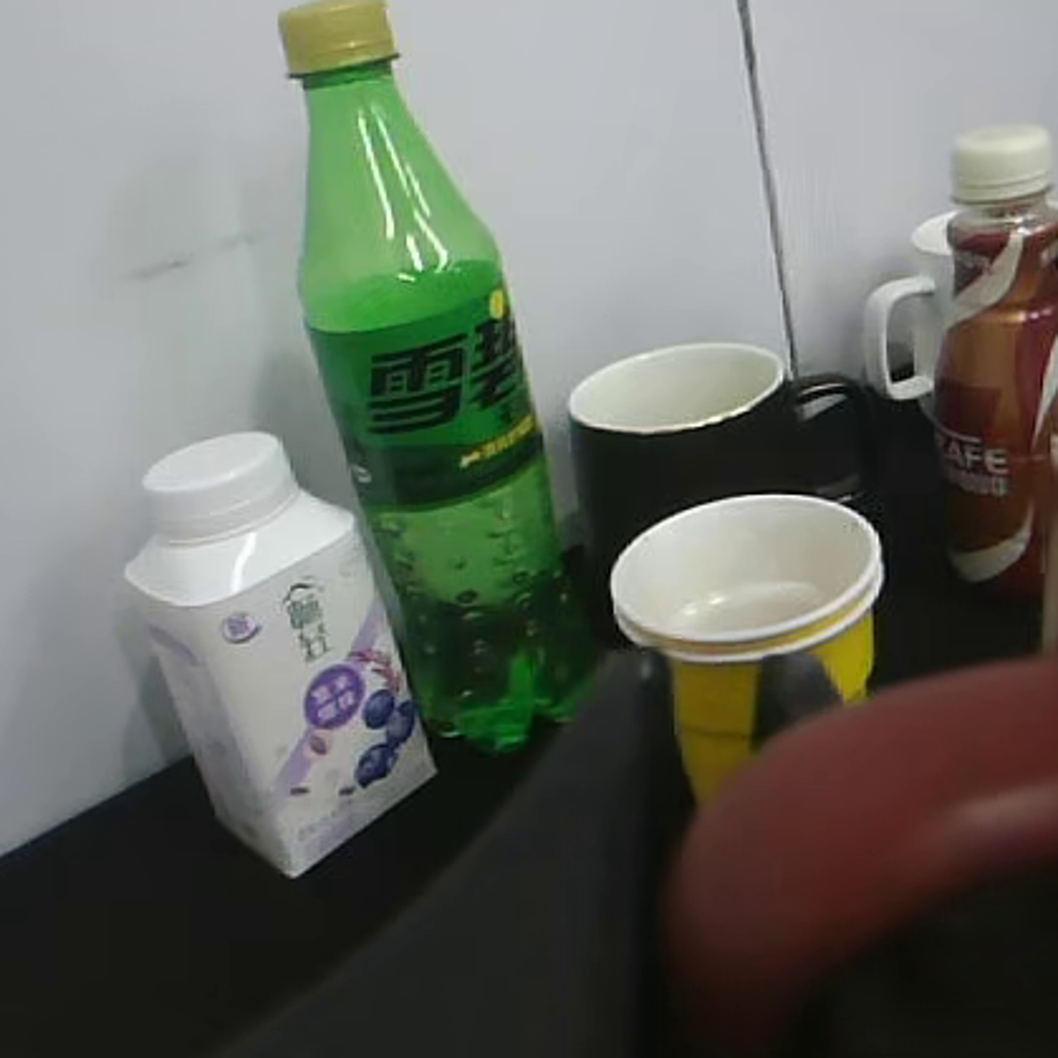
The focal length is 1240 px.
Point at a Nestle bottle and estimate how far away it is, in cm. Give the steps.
Pixel: (1003, 357)
Opposite edges: (988, 584), (1023, 128)
Apparent size = √((1023 − 988)² + (584 − 128)²) = 457 px
Real size ≈ 15.8 cm
Depth = focal length × real size / apparent size = 1240 × 15.8 / 457 = 42.9 cm
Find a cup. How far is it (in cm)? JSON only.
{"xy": [751, 592], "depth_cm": 36.6}
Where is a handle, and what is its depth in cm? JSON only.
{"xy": [879, 306], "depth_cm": 55.0}
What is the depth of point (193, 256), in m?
0.410
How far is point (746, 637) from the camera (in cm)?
30.3
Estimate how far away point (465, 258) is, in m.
0.365
